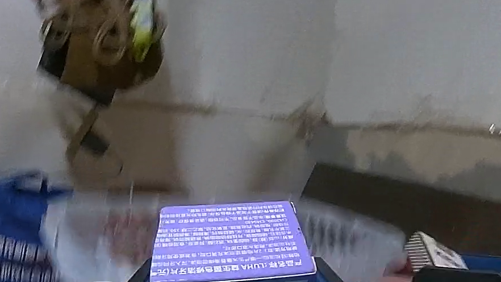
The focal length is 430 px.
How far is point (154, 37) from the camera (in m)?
0.86
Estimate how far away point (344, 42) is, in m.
1.49
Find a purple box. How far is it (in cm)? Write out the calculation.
Position in the image: (232, 274)
Opposite edges: (150, 278), (315, 269)
Size in pixels = √((315 - 150)² + (278 - 269)²) = 165 px
Real size ≈ 5.2 cm
Distance = focal length × real size / size in pixels = 430 × 5.2 / 165 = 13.6 cm
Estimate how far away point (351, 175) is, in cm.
139.8
